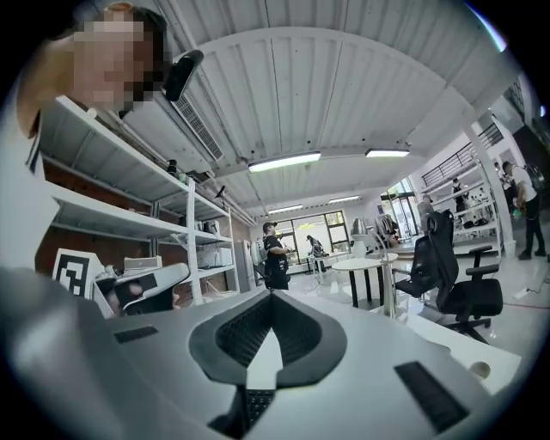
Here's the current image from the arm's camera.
Q: what is distance of the spot at (274, 108) to the camera
(Unit: cm) No need to be exact. Say it as you would aloud.
A: One hundred thirty-seven centimetres
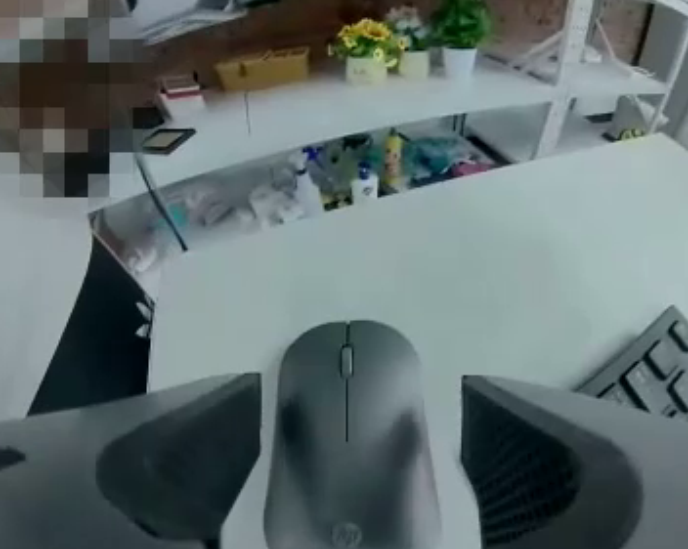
Q: what is distance of the spot at (421, 71) to the camera
(Unit: cm) No need to be exact. Say it as you would aloud.
A: Seventy-eight centimetres
